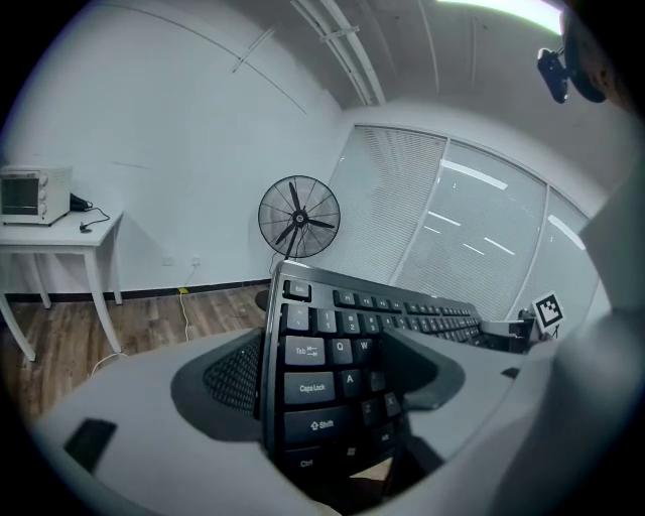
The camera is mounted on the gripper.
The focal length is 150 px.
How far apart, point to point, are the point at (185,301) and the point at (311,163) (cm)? That's roughly 175.2 cm.
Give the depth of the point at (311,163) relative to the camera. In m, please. About 1.329 m.
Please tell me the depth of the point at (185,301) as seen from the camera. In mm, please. 1069 mm.
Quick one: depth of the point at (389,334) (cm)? It's about 8.2 cm away.
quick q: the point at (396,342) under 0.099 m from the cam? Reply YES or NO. YES
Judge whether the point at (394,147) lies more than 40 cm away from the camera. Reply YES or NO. YES
